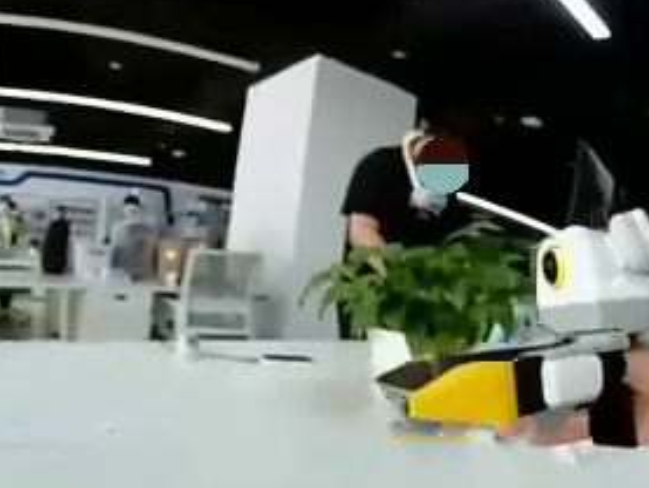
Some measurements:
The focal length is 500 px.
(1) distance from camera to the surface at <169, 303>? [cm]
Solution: around 274.5 centimetres
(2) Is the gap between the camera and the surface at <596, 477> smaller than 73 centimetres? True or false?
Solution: true
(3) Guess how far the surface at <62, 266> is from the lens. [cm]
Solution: around 295.7 centimetres
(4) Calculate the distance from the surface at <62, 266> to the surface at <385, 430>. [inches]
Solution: around 114.5 inches
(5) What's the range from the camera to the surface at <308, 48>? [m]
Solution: around 3.365 metres
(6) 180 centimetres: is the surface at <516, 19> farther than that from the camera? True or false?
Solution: true
